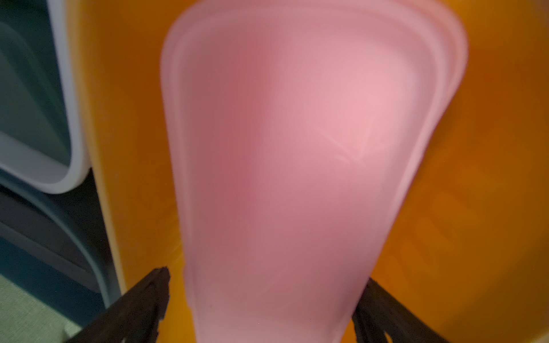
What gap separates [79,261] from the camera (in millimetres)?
161

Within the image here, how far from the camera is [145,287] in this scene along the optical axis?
83 mm

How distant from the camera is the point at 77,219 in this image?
108 mm

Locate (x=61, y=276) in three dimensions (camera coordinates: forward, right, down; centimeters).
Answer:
(20.7, -21.6, 10.8)

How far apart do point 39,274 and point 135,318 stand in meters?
0.23

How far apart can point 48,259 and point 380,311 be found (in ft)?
0.83

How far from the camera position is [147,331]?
0.09 m

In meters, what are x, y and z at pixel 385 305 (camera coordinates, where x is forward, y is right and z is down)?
(0.066, 0.043, 0.044)

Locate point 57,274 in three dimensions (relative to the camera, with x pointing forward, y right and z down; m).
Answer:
(0.207, -0.220, 0.106)

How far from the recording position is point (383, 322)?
0.06 m

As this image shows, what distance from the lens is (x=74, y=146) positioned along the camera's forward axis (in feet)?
0.28

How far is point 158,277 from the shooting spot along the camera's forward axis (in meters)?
0.09

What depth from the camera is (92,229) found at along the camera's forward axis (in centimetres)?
11.1

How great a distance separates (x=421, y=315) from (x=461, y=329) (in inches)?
0.76

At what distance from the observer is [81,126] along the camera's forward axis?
79 mm
